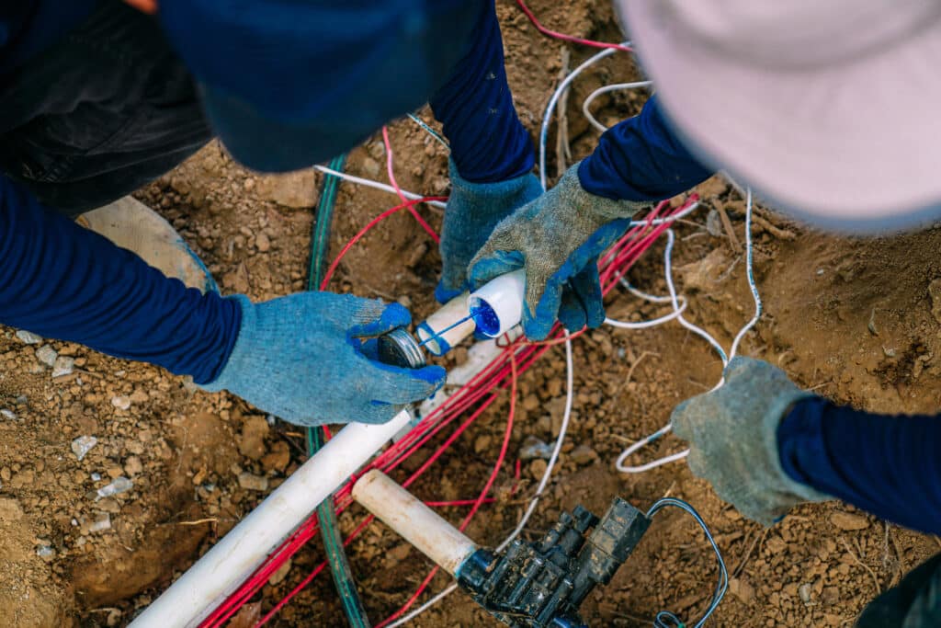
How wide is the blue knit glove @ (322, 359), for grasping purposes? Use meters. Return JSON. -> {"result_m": 0.098}
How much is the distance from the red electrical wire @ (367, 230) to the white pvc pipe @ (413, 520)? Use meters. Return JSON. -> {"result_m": 0.311}
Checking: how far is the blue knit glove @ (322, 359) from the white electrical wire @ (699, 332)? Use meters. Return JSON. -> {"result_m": 0.383}
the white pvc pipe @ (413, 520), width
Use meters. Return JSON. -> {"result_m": 0.033}
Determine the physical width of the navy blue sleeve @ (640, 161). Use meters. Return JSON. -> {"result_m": 0.096}
